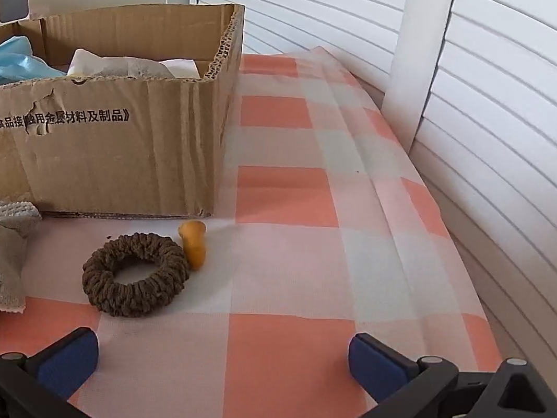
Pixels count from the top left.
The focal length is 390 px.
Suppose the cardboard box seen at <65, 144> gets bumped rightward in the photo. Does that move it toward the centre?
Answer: yes
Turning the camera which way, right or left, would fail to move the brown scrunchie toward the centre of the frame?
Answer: right
